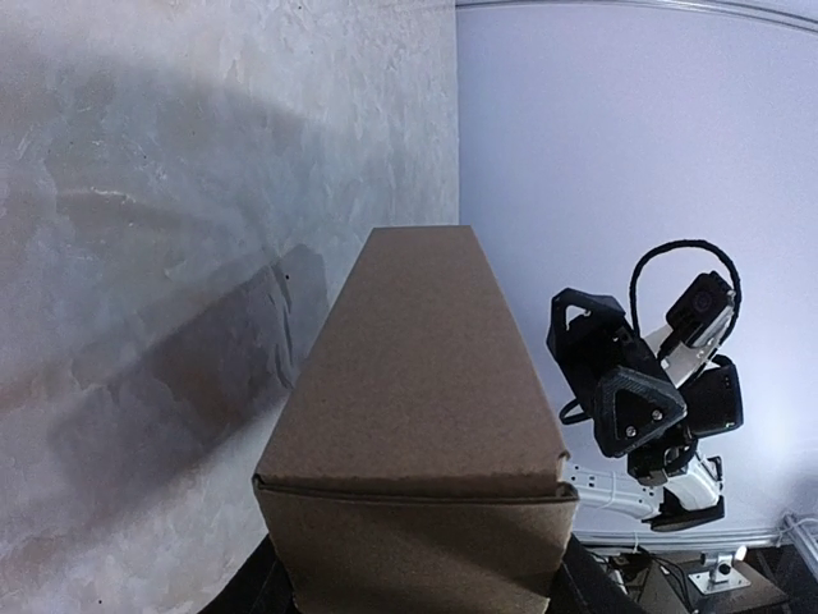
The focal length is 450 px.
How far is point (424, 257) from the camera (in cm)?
16.8
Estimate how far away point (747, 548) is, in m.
0.66
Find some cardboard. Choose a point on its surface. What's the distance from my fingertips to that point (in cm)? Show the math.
Where the fingertips would meet: at (416, 531), depth ≈ 9.4 cm
Cardboard: at (410, 493), depth ≈ 6.3 cm
Ahead = object depth - fingertip depth = 6.3 - 9.4 = -3.1 cm
Right of the fingertips ≈ -0.1 cm
Down from the fingertips ≈ -2.3 cm
Straight-line distance = sqrt(ahead^2 + right^2 + down^2) = sqrt((-3.1)^2 + (-0.1)^2 + (-2.3)^2) = 3.9 cm
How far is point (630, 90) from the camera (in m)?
0.64
